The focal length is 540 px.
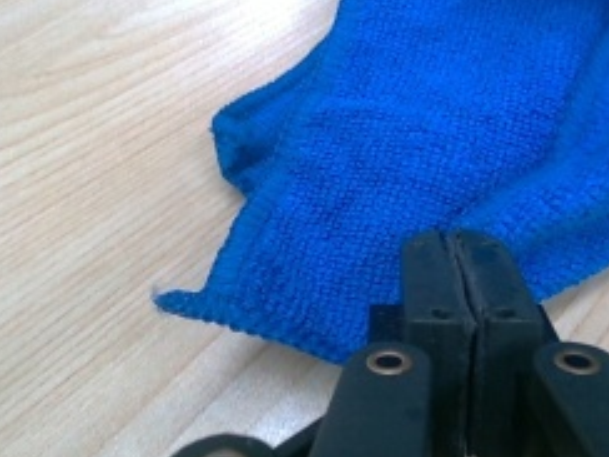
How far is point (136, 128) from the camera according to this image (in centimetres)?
16.2

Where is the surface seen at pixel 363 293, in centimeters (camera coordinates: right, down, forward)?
(1.1, 1.2, 10.3)

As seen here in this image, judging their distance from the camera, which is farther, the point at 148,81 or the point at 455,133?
the point at 148,81

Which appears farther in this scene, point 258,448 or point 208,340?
point 208,340

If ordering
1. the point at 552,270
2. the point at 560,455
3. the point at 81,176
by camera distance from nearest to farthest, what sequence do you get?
the point at 560,455 → the point at 552,270 → the point at 81,176

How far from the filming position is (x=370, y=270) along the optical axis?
10.6cm

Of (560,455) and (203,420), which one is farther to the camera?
(203,420)

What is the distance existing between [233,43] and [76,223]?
0.233 feet

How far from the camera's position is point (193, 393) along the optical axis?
0.402 ft

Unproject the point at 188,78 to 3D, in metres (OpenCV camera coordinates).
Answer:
(-0.033, -0.044, 0.169)

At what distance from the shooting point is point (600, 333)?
0.376ft

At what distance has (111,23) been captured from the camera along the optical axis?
184 millimetres

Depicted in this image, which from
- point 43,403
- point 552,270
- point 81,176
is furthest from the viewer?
point 81,176

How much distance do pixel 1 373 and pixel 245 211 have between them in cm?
6.9

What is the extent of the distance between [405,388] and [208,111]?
118mm

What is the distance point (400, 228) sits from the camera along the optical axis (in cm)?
11.1

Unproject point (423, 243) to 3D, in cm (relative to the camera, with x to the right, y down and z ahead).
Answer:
(2.1, 0.3, 9.4)

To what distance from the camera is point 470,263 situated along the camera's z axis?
0.279 ft

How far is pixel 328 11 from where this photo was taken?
0.176 m

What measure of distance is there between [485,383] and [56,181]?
0.418 ft

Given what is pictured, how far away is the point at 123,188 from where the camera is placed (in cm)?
15.2

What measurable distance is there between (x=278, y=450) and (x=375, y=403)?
0.52 inches

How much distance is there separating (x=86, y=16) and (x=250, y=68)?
0.060 meters
